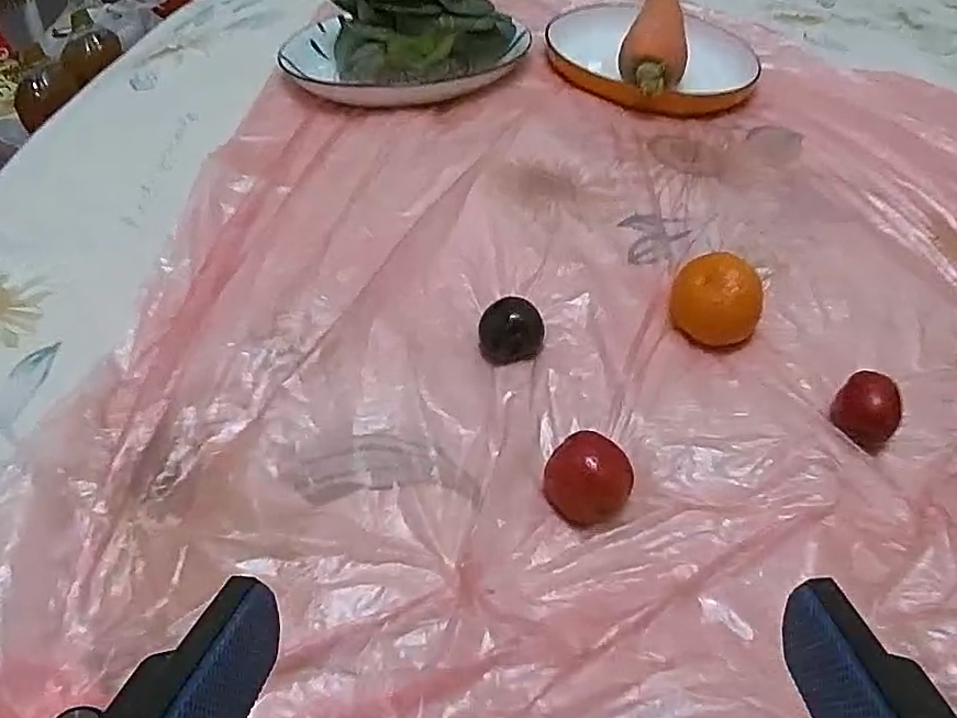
Would cropping away the right half of this picture keep the carrot in view?
Answer: no
If I flick the carrot sideways toward whichever left-or-right border of the image is farthest, does it go right or left?
Answer: left
